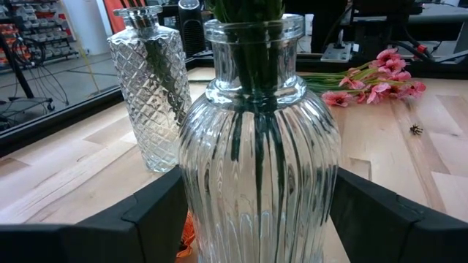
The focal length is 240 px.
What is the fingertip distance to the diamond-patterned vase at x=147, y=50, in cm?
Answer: Close to 12.2 cm.
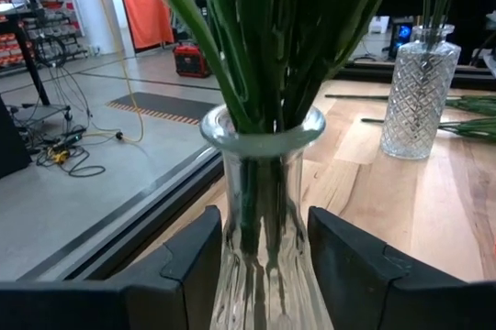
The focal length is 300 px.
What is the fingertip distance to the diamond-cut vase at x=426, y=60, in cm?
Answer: Close to 27.3 cm.
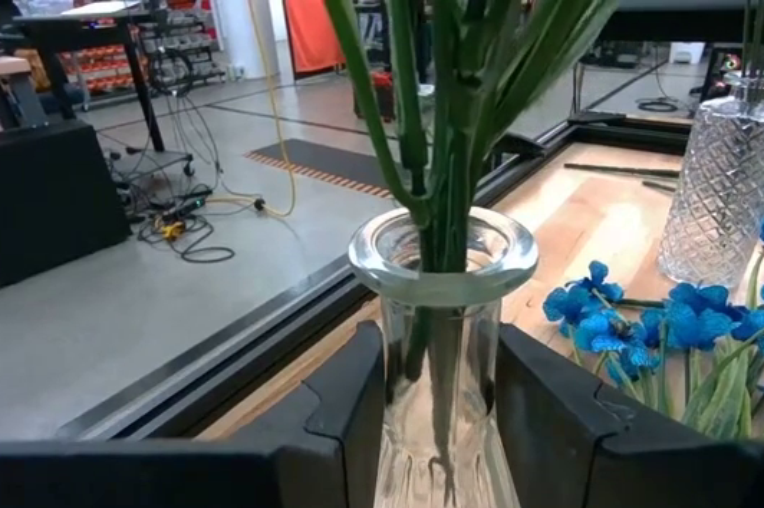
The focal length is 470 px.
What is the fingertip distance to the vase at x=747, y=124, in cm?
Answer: Close to 26.0 cm.
